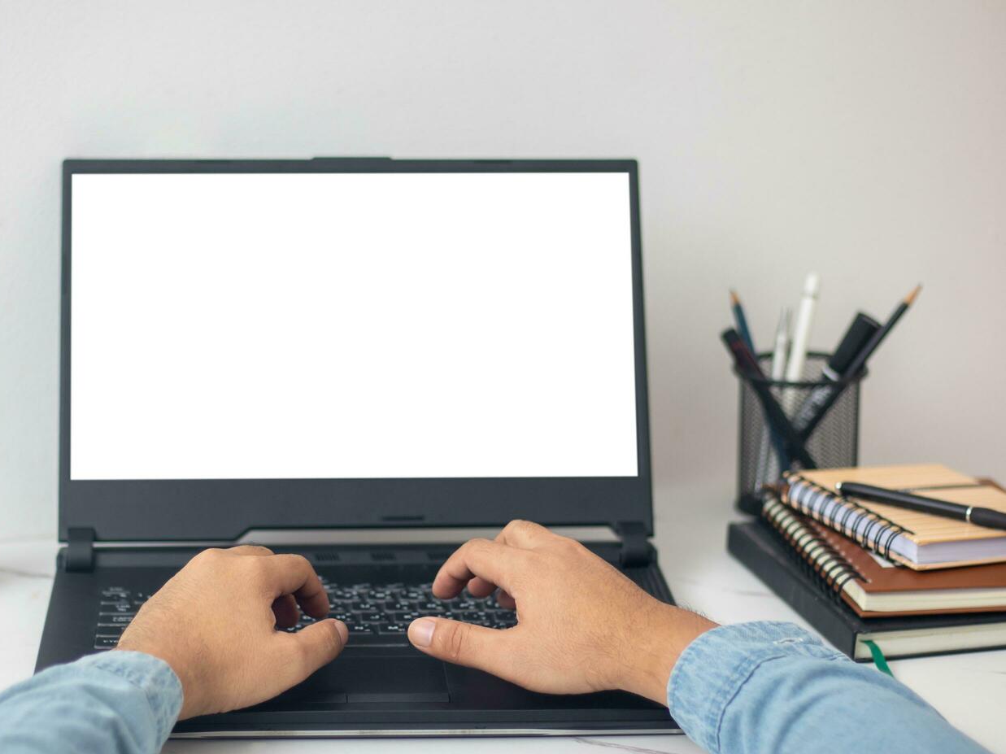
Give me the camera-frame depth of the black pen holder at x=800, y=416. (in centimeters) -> 95.7 centimeters
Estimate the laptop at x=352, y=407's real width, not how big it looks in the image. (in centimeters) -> 35.9 centimeters
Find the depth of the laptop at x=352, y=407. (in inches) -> 33.9 inches
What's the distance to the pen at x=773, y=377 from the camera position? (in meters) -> 0.983 meters
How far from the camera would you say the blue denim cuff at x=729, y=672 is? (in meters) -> 0.659 meters
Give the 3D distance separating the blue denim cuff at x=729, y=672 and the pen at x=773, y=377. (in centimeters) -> 37.1 centimeters
